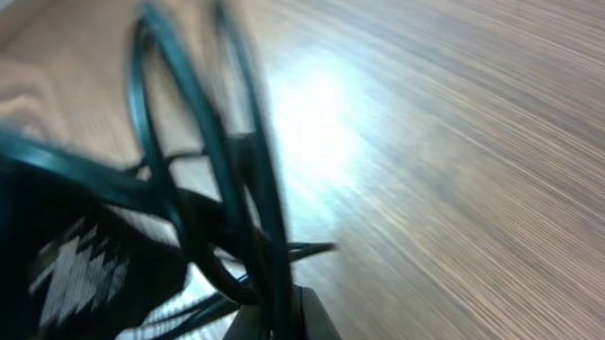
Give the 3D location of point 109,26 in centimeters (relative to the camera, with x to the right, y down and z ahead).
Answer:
(-27.9, -20.8, 51.4)

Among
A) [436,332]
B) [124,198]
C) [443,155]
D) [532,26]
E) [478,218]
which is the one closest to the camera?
[124,198]

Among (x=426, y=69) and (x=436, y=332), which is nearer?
(x=436, y=332)

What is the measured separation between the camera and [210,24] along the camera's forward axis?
17.75 inches

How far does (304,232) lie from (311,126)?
103 millimetres

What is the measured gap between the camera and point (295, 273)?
0.305 metres

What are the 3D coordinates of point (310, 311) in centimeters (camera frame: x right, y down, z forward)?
(0.2, 3.1, 8.0)

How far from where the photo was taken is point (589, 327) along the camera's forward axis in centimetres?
24.0

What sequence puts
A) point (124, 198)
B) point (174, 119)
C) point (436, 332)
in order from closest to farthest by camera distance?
point (124, 198), point (436, 332), point (174, 119)

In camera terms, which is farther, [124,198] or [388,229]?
[388,229]

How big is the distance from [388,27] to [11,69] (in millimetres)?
577

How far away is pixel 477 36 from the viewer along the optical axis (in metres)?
0.339

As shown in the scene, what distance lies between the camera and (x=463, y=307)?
0.862 ft

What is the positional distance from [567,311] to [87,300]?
283 mm

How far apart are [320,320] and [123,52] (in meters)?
0.513

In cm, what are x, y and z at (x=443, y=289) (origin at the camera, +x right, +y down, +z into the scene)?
(10.3, 8.8, 27.1)

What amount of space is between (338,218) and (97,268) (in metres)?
0.236

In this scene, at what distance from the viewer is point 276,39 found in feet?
1.341

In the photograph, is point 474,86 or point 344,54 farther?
point 344,54

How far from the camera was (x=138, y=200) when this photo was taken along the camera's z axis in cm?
8.4

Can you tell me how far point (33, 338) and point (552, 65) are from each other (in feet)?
1.228

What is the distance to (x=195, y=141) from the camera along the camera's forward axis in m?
0.397

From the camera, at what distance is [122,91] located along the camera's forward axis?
45.2 centimetres
